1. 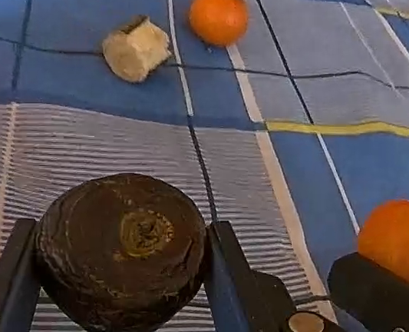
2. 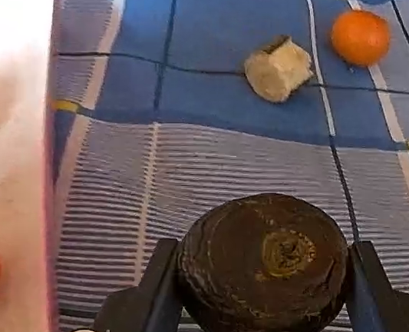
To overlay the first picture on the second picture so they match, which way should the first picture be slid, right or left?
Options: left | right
right

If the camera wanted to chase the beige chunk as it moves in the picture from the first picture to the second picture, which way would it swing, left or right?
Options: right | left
right

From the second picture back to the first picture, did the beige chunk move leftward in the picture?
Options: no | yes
yes

